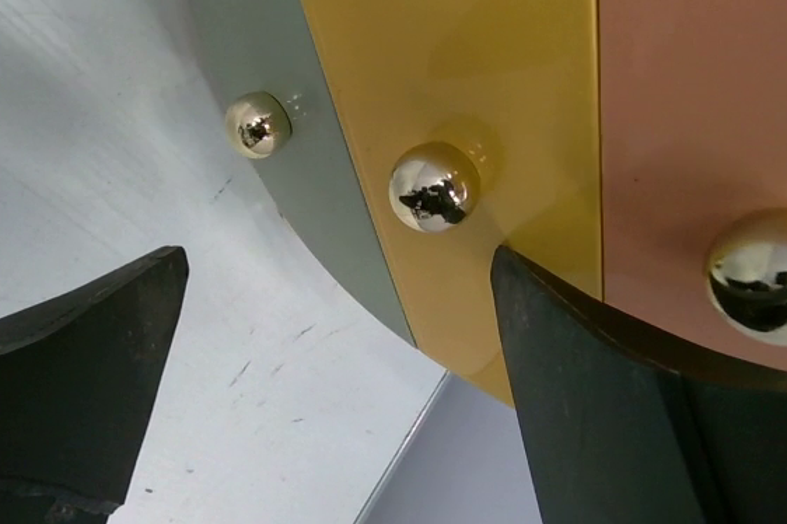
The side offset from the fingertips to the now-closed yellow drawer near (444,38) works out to 2.4 cm to the right.
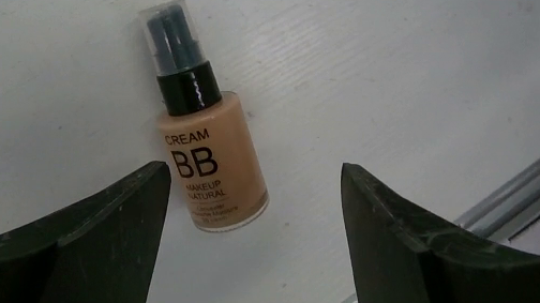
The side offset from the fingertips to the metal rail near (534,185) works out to 18.6 cm to the right.
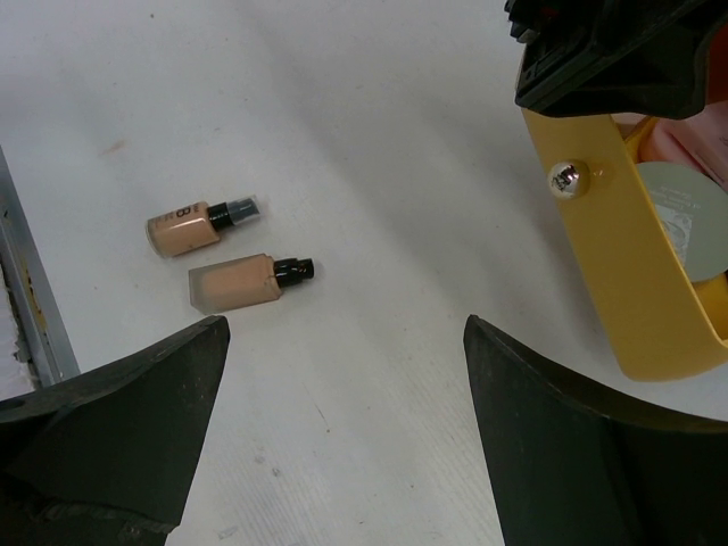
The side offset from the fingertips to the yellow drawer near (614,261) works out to 13.6 cm to the right.
